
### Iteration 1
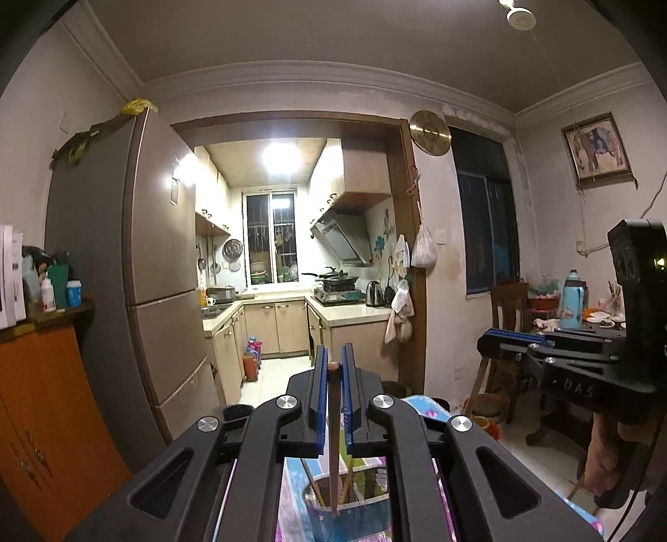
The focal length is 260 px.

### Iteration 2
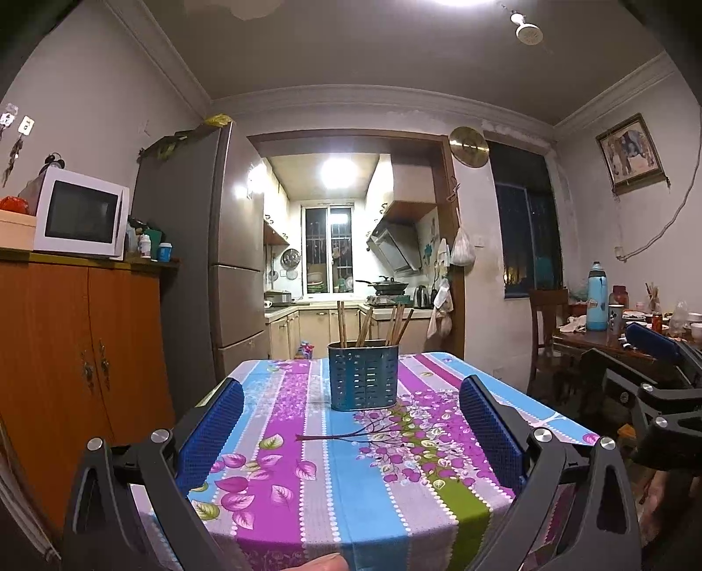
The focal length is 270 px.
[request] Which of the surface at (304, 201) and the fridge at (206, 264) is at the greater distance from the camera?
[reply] the surface at (304, 201)
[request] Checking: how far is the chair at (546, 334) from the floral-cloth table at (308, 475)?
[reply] about 7.1 ft
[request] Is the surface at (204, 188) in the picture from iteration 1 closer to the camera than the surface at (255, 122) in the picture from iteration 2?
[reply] nope
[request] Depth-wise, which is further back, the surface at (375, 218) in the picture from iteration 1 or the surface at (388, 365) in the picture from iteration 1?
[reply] the surface at (375, 218) in the picture from iteration 1
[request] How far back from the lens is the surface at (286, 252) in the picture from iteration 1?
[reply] about 12.0 ft
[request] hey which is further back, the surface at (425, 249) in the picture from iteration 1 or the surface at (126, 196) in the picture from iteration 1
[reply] the surface at (425, 249) in the picture from iteration 1
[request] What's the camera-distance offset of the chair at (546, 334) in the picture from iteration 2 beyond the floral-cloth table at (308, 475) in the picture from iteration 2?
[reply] about 4.6 ft
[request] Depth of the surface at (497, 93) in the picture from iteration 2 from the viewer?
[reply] about 4.8 ft
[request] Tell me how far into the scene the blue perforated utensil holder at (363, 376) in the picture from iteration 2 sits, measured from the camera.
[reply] about 1.8 ft
